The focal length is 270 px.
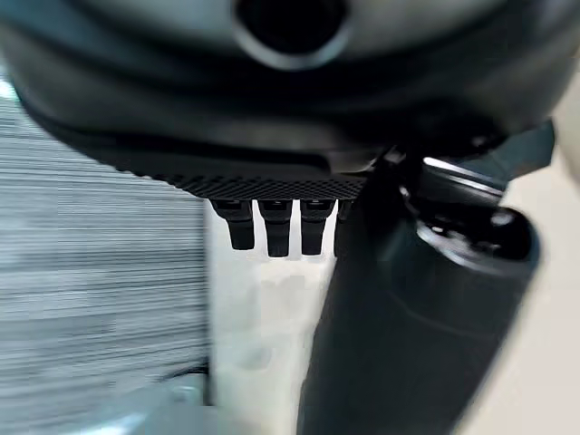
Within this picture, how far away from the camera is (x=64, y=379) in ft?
1.592

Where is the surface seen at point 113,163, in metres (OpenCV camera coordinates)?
(-0.042, -0.014, 0.062)

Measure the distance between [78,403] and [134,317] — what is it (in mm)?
161

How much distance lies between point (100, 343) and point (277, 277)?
486 millimetres

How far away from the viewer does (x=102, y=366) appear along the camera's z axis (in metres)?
0.506

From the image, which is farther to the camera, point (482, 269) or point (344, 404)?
point (344, 404)

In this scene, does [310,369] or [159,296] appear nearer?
[310,369]

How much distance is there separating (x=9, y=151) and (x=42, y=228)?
0.605 feet

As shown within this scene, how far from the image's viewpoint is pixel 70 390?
1.581ft

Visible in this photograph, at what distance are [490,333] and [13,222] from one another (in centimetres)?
77.5

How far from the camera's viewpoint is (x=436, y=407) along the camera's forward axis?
7.8 centimetres

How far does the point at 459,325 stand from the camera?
0.219ft

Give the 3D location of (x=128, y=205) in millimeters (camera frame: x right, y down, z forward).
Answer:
(-377, -49, 593)

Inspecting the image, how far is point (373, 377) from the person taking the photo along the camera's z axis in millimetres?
79

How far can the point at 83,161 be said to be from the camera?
59.6 cm

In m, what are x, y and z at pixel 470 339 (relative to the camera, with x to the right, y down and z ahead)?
(0.041, 0.028, 0.068)

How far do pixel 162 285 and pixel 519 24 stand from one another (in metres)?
0.638

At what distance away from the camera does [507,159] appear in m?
0.060

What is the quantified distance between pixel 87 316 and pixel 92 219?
19.4cm

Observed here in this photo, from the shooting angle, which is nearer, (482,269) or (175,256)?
(482,269)

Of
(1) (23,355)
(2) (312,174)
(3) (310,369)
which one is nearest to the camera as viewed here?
(2) (312,174)

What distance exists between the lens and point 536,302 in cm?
25.9

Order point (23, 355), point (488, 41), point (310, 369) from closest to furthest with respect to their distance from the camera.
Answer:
point (488, 41)
point (310, 369)
point (23, 355)
